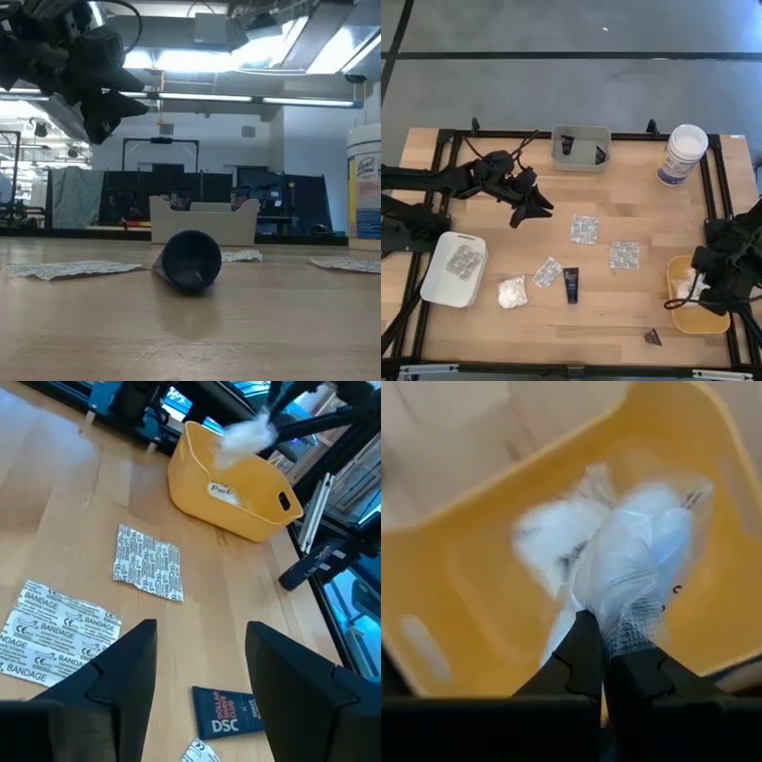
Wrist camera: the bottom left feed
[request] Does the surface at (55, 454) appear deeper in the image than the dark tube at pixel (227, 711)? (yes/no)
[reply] Yes.
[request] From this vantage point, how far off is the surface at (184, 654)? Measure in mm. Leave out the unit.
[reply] 334
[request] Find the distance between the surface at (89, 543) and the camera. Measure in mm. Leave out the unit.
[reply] 357
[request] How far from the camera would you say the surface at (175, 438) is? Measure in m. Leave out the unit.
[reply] 0.581
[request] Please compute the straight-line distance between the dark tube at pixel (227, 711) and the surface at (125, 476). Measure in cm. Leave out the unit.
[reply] 33.4
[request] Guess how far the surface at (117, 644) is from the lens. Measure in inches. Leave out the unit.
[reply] 3.3
